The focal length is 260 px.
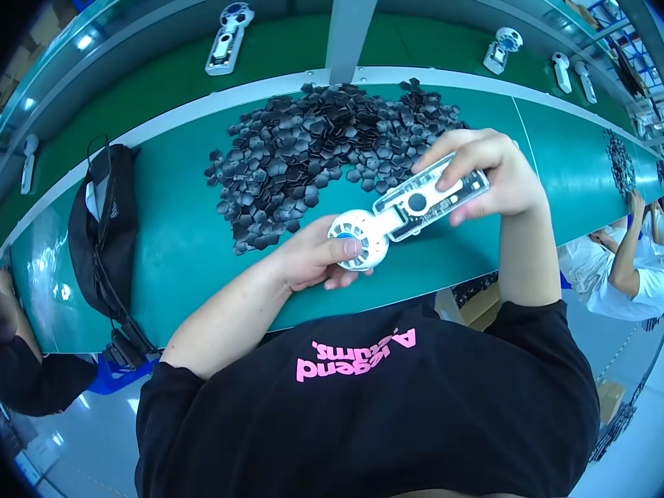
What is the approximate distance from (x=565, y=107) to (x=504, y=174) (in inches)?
23.59

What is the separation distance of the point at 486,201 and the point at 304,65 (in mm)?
346

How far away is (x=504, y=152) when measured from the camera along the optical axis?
168 mm

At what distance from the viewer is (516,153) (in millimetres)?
168

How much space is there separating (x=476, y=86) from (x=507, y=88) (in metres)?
0.103

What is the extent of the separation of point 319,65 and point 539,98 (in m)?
0.519

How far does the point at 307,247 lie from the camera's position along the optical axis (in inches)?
10.27

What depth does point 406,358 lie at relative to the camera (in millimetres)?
223

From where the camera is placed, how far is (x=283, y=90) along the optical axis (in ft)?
1.115

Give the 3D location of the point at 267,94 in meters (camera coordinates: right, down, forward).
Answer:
(-0.105, -0.243, 0.337)

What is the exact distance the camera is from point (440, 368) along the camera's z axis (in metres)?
0.199

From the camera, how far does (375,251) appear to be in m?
0.247

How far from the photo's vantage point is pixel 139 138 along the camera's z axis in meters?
0.322

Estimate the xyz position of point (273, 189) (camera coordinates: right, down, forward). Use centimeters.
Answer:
(-7.7, -7.8, 32.4)

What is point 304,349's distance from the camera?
25.8 cm

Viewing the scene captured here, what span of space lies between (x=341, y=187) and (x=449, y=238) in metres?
0.191

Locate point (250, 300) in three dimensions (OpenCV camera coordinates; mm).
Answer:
(-95, 59, 281)
